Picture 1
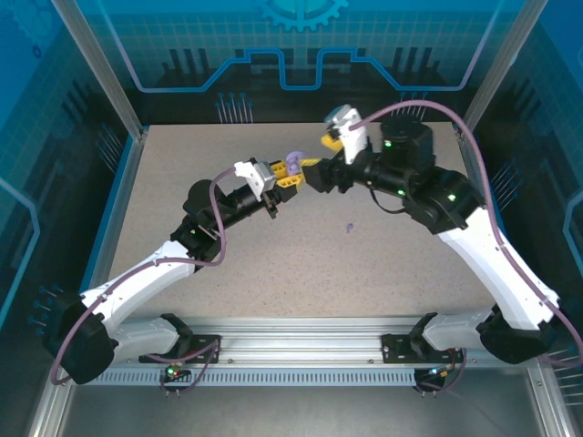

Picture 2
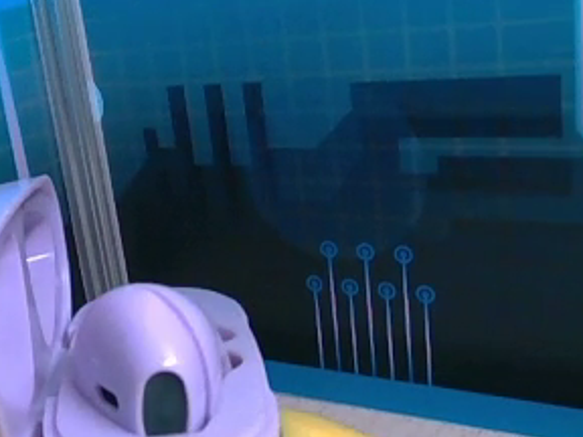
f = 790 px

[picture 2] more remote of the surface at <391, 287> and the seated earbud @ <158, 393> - the surface at <391, 287>
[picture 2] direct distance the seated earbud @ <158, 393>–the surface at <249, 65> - 71.3 cm
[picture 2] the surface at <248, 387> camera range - 6.9 cm
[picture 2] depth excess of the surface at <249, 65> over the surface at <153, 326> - 69.1 cm
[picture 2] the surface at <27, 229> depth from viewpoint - 8.0 cm
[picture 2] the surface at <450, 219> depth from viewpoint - 73.9 cm
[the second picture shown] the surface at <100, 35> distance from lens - 80.8 cm
